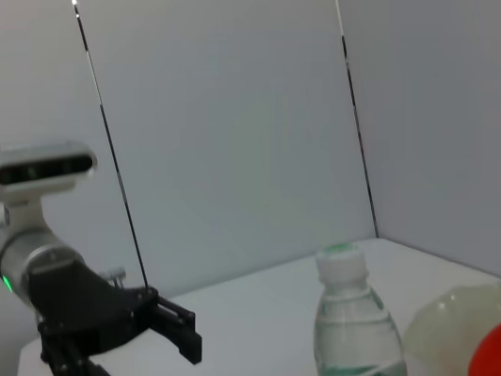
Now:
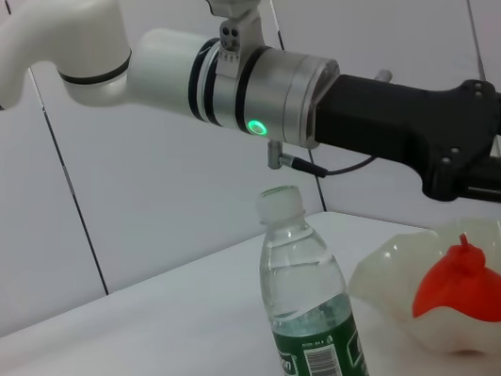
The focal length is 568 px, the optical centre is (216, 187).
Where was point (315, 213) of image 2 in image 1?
[367, 239]
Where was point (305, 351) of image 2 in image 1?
out of view
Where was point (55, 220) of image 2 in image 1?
[105, 227]
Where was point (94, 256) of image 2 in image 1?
[141, 265]
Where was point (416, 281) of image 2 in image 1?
[474, 339]
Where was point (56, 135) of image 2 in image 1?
[113, 143]
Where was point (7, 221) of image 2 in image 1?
[60, 224]
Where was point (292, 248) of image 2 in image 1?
[351, 311]
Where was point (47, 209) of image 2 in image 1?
[99, 215]
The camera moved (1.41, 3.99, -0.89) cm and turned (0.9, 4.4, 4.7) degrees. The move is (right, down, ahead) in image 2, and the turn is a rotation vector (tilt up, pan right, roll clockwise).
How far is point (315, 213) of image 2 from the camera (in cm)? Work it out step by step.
In image 1: (367, 239)
Lens distortion: small
Corrected for the turn = (367, 239) rotated by (-0.9, -4.4, -4.7) degrees = (325, 236)
Parallax in y = 236 - 213 = 23 px
Pixels from centre = 236 - 187 = 49 px
Depth = (focal length * move down - pixels from centre * move ahead) / parallax = (568 * 3.99 - 49 * (-0.89)) / 23 = (2266.32 - (-43.61)) / 23 = 2309.93 / 23 = 100.4 cm
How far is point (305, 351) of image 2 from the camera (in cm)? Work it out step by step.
In image 1: out of view, so can't triangulate
Depth ~ 39.2 cm
